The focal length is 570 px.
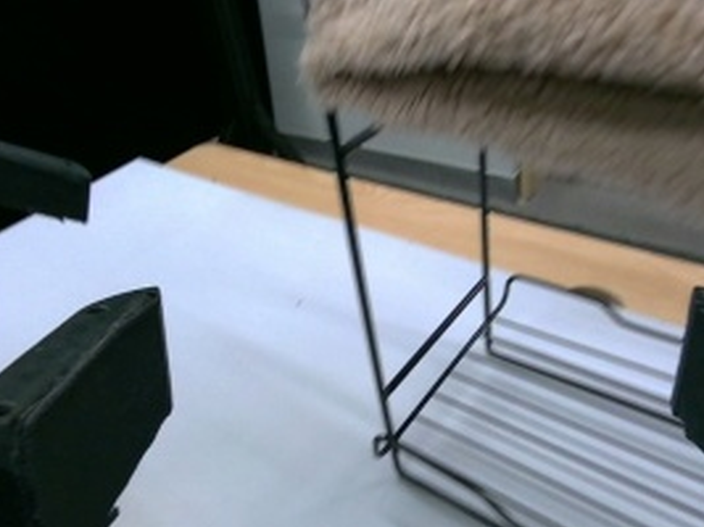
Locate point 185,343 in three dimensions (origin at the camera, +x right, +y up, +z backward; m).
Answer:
(-0.122, -0.059, -0.424)

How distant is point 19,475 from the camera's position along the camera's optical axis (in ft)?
0.193

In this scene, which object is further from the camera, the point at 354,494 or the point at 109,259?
the point at 109,259

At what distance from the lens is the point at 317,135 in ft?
5.879

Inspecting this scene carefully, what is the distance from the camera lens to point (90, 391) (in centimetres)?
7.1

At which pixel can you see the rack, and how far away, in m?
(562,417), 0.322 m

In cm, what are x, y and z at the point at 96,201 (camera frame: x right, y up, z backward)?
(-28.3, 6.9, -63.9)

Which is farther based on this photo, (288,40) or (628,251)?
(288,40)

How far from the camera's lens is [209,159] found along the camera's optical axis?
0.715 m

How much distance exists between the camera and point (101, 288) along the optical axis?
0.500 m

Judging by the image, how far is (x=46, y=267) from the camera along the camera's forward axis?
54.1 cm

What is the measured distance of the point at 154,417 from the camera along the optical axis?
8.6 cm

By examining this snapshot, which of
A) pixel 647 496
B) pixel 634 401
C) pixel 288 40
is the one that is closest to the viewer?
pixel 647 496

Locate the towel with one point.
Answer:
[626, 46]

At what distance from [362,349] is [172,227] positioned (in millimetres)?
269

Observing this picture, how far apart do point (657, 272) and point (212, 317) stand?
0.344m

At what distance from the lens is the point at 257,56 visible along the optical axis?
157.7 centimetres

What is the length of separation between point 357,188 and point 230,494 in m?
0.365

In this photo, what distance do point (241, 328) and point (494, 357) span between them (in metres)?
0.186
